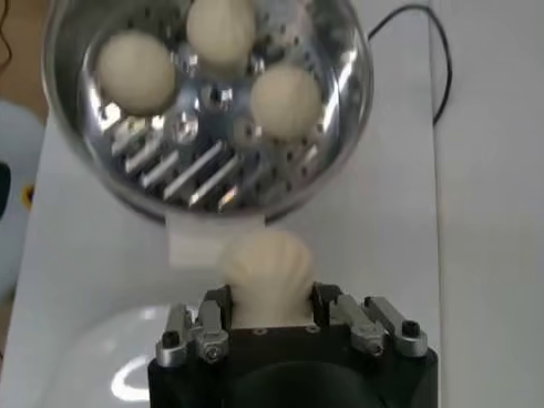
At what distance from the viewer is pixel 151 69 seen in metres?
0.346

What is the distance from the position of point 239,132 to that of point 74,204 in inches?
10.40

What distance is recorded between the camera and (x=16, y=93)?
1.221 meters

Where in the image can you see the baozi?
[266,272]

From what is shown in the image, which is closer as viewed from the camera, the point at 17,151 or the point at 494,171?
the point at 494,171

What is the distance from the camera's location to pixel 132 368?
451 millimetres

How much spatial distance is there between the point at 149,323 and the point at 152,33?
34.7 cm

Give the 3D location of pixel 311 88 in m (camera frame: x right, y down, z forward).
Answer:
(0.040, -0.117, 0.373)

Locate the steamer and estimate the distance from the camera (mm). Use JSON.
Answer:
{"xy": [211, 102], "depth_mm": 395}

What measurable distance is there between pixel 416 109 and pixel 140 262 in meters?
0.500

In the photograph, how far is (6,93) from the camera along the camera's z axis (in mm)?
1214

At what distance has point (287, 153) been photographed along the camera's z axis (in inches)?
15.76

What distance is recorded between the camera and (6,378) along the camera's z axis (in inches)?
16.65

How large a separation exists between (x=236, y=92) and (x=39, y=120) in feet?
2.963

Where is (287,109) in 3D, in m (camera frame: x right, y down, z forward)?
(0.015, -0.093, 0.363)

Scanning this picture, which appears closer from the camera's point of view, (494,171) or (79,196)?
(79,196)

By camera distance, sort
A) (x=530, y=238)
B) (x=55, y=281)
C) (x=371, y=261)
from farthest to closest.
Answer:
1. (x=530, y=238)
2. (x=371, y=261)
3. (x=55, y=281)

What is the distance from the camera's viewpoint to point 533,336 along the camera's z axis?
1.897ft

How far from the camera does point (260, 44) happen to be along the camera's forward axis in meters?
0.419
